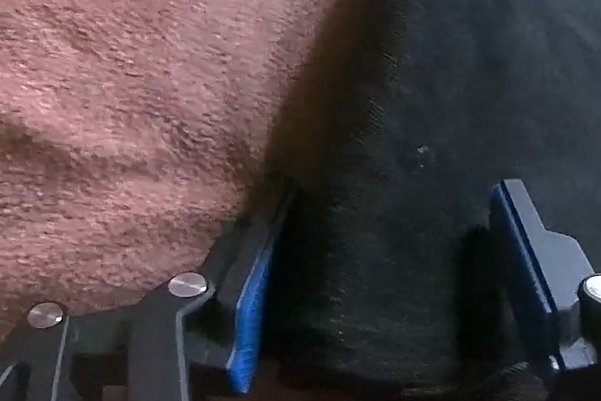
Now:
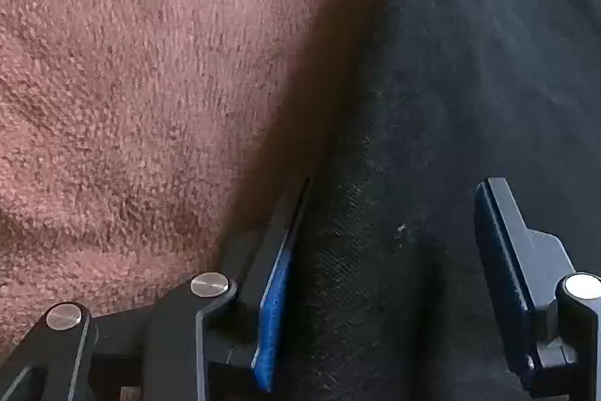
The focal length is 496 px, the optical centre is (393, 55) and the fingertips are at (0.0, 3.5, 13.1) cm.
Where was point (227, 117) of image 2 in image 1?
[277, 42]
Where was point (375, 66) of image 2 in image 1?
out of view
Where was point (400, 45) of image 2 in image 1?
out of view
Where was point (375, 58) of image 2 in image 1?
out of view
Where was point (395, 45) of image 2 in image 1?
out of view
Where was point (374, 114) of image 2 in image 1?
[403, 40]
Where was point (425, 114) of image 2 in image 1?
[455, 45]
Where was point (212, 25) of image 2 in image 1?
out of view
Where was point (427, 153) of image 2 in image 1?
[455, 84]
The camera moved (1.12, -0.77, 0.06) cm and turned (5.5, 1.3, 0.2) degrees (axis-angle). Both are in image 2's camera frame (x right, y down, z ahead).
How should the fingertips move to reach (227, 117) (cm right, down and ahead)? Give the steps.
In image 1: (277, 42)
Lens distortion: too large to triangulate
Depth by eye ~ 13.0 cm
Right of the camera ~ -4.5 cm
Down from the camera ~ 1.7 cm
From the fingertips = (right, down, depth) - fingertips = (-4.5, 1.7, 13.0) - (0.0, 3.5, 13.1) = (-4.5, -1.8, -0.1) cm
Between the fingers? maybe
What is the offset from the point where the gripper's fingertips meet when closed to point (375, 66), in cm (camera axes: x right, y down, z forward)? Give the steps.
In image 1: out of view, so can't triangulate
Depth by eye ~ 13.8 cm
Right of the camera = (x - centre x) * depth / focal length = (375 - 393) * 13.8 / 496 = -0.5 cm
Down from the camera = (y - centre y) * depth / focal length = (66 - 55) * 13.8 / 496 = 0.3 cm
From the fingertips = (right, down, depth) - fingertips = (-0.5, 0.3, 13.8) - (0.0, 3.5, 13.1) = (-0.5, -3.2, 0.7) cm
Between the fingers? no
